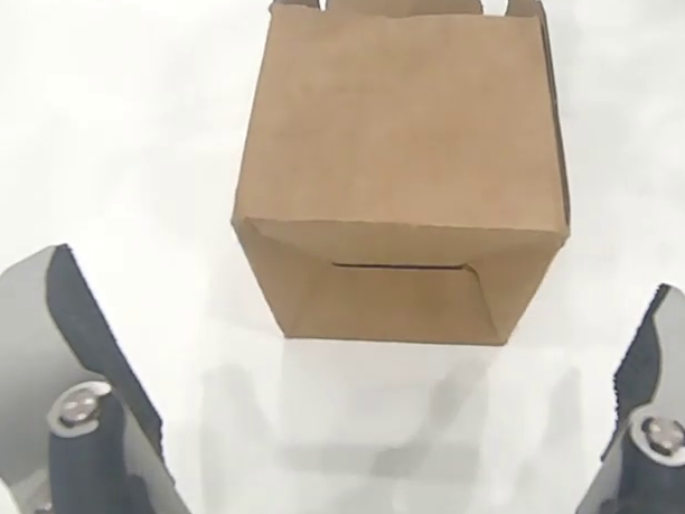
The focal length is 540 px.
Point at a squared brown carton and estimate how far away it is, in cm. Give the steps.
Pixel: (402, 194)
Edges: (245, 151), (562, 159)
Apparent span = √((562 − 245)² + (159 − 151)²) = 317 px
Actual span ≈ 7.7 cm
Distance = focal length × actual span ÷ apparent span = 540 × 7.7 ÷ 317 = 13.1 cm
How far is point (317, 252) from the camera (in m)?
0.14
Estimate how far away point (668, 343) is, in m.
0.10
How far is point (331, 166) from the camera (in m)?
0.13
